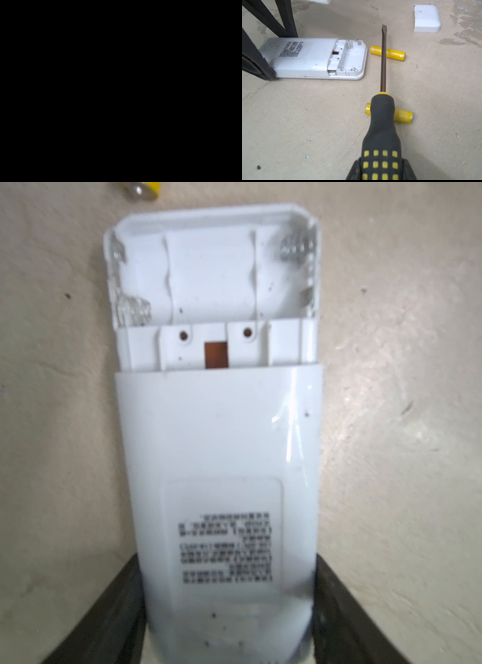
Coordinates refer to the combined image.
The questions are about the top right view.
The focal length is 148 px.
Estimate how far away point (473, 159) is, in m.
0.12
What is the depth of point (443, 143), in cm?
12.5
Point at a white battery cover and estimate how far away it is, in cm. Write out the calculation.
Location: (426, 18)
Edges: (414, 18), (439, 18)
Size in pixels = 439 − 414 = 25 px
Real size ≈ 3.6 cm
Depth = focal length × real size ÷ size in pixels = 148 × 3.6 ÷ 25 = 21.3 cm
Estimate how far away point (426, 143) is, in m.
0.13
